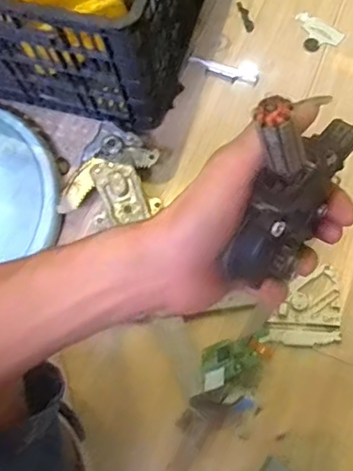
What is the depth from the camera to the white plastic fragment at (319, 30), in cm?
100.6
